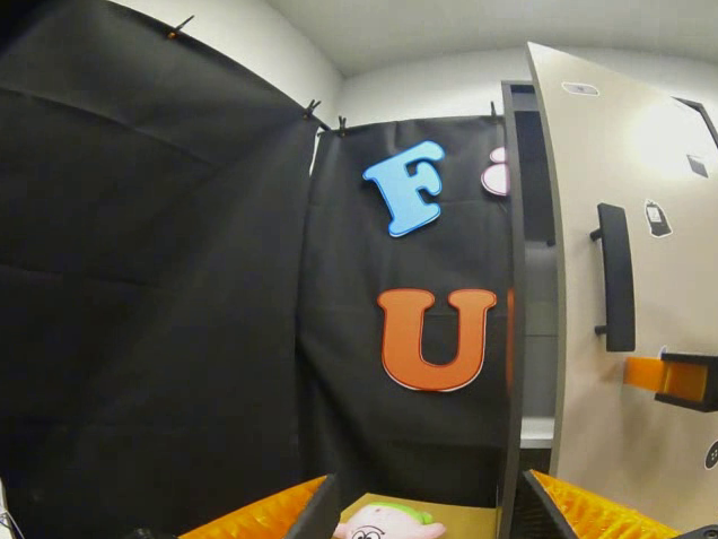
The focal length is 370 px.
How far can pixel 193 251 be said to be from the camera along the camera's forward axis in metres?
0.82

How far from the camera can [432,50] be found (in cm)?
190.1

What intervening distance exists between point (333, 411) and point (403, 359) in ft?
0.87

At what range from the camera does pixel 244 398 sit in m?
0.84

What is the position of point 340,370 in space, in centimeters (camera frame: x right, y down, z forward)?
(-5.7, 30.6, 94.8)

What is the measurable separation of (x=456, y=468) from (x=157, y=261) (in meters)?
0.92

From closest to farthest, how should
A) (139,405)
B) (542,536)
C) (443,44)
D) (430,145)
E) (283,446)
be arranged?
(542,536)
(139,405)
(283,446)
(430,145)
(443,44)

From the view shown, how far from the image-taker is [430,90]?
5.868 ft

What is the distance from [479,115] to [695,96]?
1.39 m

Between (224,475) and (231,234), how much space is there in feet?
2.27

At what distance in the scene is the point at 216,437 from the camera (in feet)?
2.49

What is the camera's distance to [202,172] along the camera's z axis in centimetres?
83.2

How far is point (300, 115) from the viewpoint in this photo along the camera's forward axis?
3.712 ft

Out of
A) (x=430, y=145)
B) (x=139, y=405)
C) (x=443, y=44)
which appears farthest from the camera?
(x=443, y=44)

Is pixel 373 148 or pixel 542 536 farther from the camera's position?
pixel 373 148

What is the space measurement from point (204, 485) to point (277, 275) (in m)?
0.66

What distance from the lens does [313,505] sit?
0.342ft

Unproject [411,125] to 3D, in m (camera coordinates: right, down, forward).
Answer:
(0.160, -0.588, 1.198)

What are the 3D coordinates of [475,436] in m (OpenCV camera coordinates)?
(0.272, 0.460, 0.755)

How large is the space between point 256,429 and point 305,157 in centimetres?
93.0

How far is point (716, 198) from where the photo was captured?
0.984 ft

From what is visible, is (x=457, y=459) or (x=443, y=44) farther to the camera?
(x=443, y=44)

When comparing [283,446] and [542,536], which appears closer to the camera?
[542,536]
